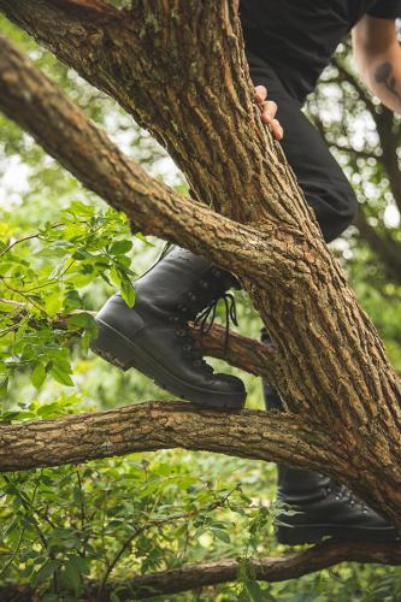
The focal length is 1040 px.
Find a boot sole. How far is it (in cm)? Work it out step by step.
Position in the image: (157, 371)
Opposite edges: (96, 338), (241, 408)
Apparent span = sqrt((241 - 96)^2 + (408 - 338)^2) = 161 px
Actual span: about 29.0 cm
Distance from the camera = focal length * actual span / apparent span = 1040 * 29.0 / 161 = 187.3 cm
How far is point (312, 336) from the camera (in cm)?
182.4
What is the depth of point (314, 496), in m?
2.20
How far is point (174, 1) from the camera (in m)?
1.61
